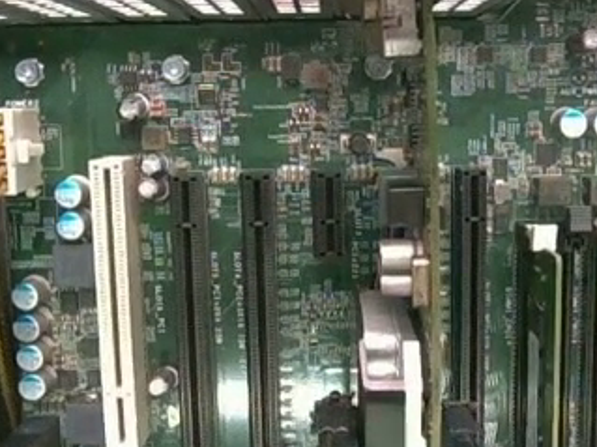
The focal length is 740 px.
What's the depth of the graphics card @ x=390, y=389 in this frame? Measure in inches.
Roughly 5.4 inches.
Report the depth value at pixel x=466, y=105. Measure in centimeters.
It's 21.3 centimeters away.
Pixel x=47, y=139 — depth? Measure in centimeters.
Close to 22.0 centimeters.
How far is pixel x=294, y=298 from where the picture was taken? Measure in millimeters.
Close to 224 millimeters.
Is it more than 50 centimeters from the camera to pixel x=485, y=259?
No.
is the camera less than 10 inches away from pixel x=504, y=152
Yes.
